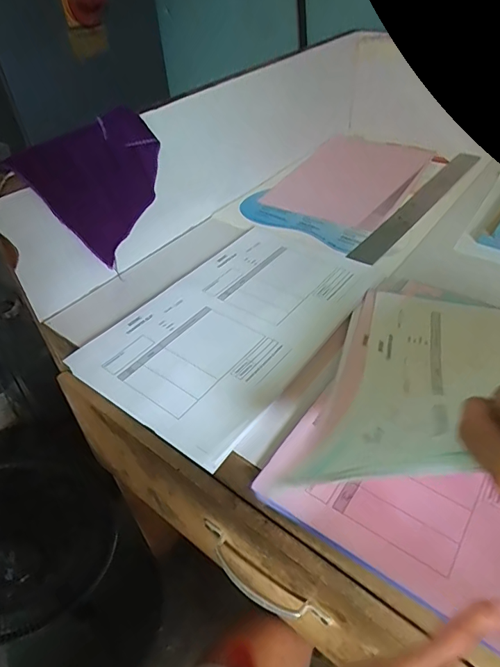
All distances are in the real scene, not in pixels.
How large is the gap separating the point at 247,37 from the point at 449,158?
769mm

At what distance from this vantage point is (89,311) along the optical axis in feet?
2.03

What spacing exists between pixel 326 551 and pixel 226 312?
0.946 feet

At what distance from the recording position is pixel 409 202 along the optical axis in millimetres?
761

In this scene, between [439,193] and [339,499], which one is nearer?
[339,499]

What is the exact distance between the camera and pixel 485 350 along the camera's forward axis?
0.48 metres

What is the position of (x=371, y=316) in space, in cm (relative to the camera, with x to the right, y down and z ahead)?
(14.6, -2.0, 53.3)

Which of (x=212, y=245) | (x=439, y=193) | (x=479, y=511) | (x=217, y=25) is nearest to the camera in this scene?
(x=479, y=511)

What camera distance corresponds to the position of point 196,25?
1.20 m

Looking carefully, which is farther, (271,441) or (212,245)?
(212,245)

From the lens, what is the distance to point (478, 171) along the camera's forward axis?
82.8 cm

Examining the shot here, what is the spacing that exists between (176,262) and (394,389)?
1.183ft

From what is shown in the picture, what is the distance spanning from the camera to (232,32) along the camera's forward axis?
4.110 ft

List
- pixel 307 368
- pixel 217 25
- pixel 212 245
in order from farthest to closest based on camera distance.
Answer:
pixel 217 25, pixel 212 245, pixel 307 368

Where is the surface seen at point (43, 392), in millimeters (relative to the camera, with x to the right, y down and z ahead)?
(-738, 211, 1596)

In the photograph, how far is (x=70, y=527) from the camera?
694 millimetres

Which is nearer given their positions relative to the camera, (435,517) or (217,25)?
(435,517)

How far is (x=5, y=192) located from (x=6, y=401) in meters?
1.32

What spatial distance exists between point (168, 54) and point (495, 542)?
53.41 inches

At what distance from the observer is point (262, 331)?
1.731 ft

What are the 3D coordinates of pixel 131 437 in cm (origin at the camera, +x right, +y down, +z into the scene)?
(-14.7, 12.9, 55.5)

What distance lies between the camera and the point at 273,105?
0.82m

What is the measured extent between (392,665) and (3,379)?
1566 mm
